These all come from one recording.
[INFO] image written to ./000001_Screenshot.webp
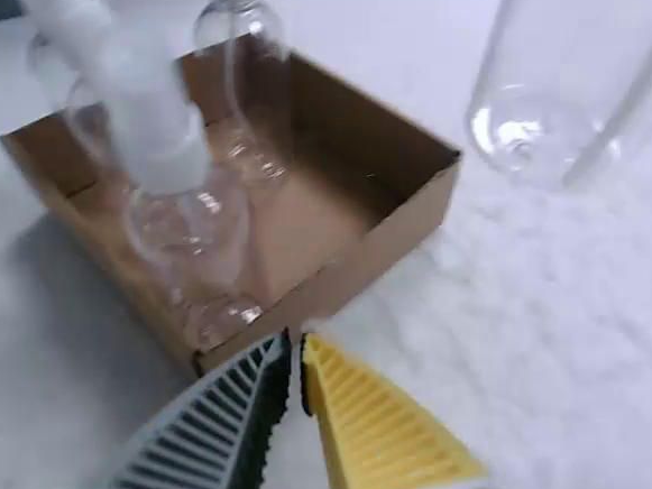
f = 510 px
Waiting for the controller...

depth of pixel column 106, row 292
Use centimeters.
26.3
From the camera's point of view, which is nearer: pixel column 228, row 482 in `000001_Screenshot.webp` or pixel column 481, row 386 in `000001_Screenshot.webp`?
pixel column 228, row 482 in `000001_Screenshot.webp`
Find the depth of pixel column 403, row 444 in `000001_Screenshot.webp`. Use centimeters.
9.6
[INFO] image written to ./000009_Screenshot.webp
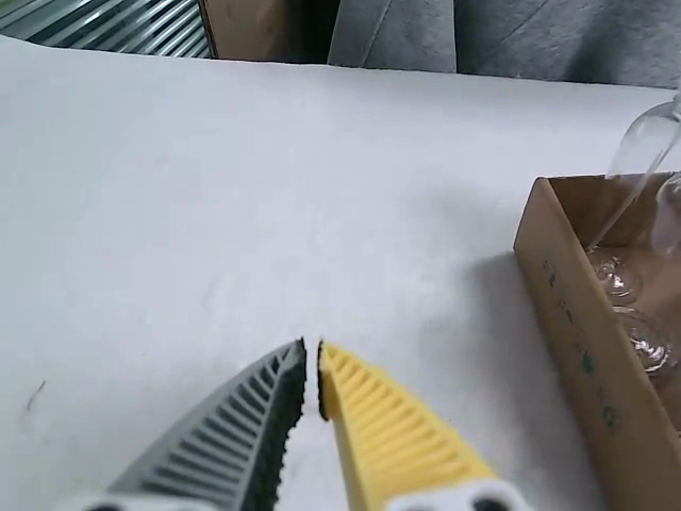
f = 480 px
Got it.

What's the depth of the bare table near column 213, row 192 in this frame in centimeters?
34.0
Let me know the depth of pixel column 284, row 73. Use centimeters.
44.8
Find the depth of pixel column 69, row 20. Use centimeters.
58.2
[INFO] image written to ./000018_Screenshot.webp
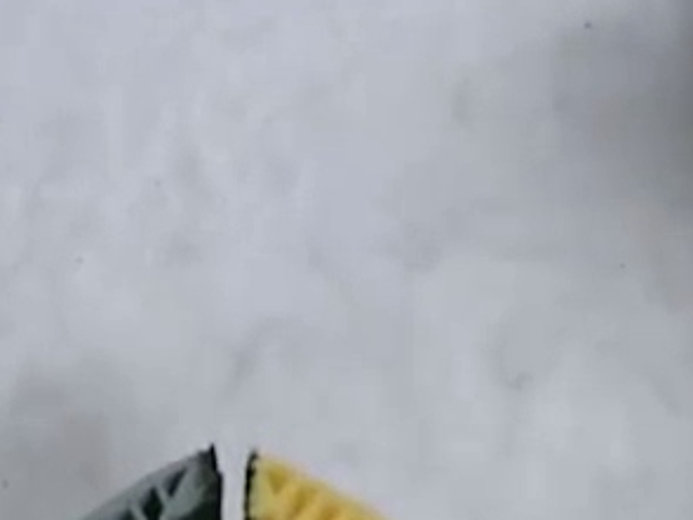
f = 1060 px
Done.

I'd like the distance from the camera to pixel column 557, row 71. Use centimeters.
22.5
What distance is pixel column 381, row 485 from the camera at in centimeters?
18.4
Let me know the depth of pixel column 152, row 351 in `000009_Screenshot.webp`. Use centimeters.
24.9
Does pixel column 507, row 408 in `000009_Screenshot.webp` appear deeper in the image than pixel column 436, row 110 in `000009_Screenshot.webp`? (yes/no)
No.
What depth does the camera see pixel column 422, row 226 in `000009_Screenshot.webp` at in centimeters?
31.0
